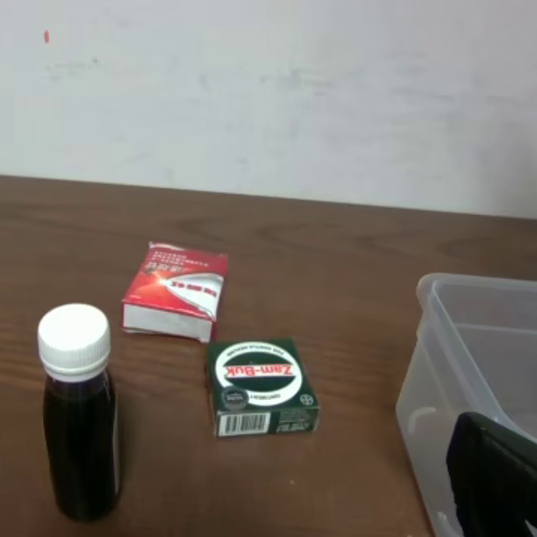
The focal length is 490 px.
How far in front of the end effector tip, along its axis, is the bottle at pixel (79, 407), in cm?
About 8.9 centimetres
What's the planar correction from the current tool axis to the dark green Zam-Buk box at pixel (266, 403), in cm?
3.5 centimetres right, 12.7 centimetres down
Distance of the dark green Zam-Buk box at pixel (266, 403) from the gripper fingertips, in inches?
About 8.0 inches
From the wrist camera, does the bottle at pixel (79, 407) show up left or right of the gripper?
Left
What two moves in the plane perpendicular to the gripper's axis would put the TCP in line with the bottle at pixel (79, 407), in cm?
5.5 centimetres left, 7.2 centimetres down
